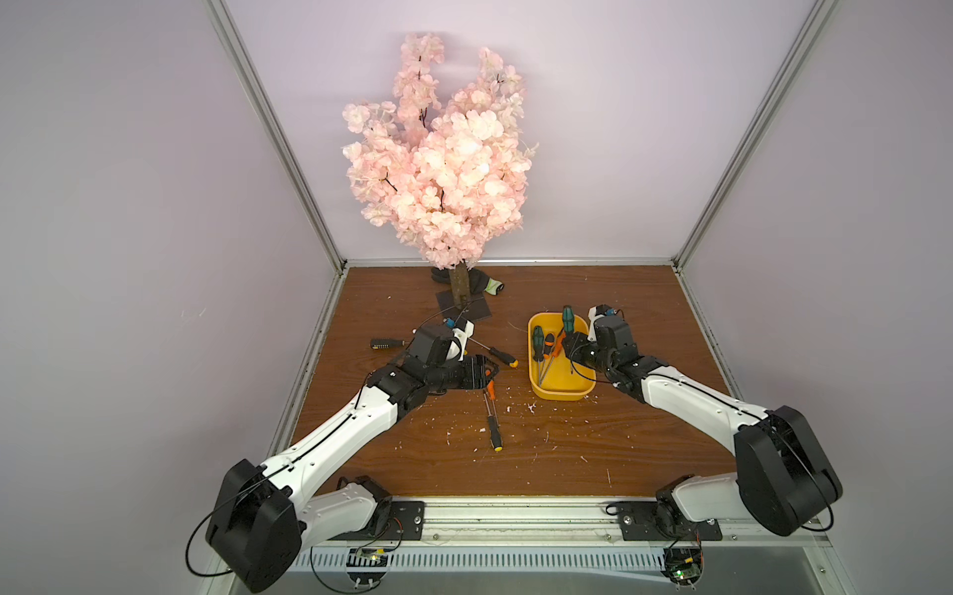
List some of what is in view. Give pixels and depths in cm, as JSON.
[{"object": "small orange black screwdriver", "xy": [548, 343], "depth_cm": 100.2}, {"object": "black green work glove", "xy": [480, 282], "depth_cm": 115.3}, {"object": "black screwdriver yellow cap", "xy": [514, 363], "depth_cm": 96.6}, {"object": "dark metal tree base plate", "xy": [478, 309], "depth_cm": 111.3}, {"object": "pink artificial blossom tree", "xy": [448, 177], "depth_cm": 62.6}, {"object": "black yellow-striped screwdriver", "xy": [497, 443], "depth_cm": 83.2}]
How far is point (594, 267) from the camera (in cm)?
122.1
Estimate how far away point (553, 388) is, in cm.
93.0
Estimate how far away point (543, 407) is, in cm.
90.4
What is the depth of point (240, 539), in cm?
41.8
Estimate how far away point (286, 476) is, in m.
0.427
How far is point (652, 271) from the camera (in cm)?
121.3
